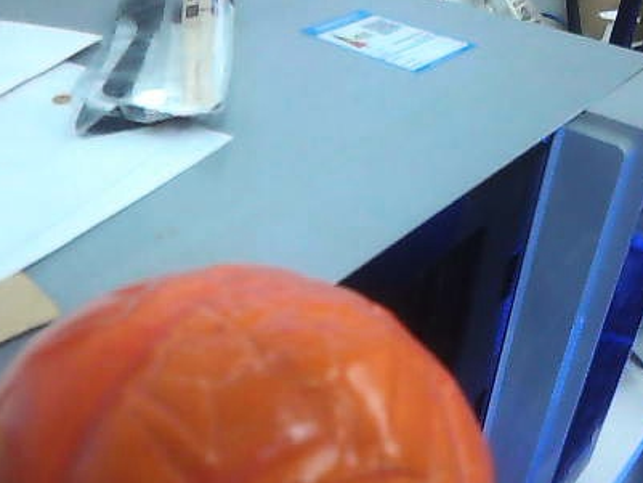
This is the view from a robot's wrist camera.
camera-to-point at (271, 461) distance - 0.069 meters.
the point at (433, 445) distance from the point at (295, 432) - 0.017 meters.
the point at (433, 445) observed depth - 0.080 meters.
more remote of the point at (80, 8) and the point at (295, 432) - The point at (80, 8).
